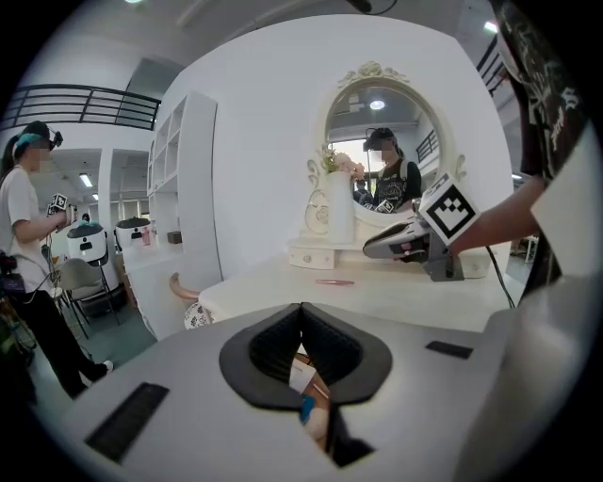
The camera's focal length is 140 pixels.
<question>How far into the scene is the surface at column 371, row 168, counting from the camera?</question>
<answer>It's 19.3 inches away.</answer>
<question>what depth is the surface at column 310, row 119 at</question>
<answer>20.8 inches or so.</answer>
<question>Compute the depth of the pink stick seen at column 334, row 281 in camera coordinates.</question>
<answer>15.2 inches, roughly.</answer>
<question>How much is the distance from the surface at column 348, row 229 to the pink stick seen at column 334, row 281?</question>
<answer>That's roughly 7.1 inches.</answer>
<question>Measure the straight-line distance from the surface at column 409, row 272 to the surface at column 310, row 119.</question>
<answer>Approximately 28.8 inches.</answer>
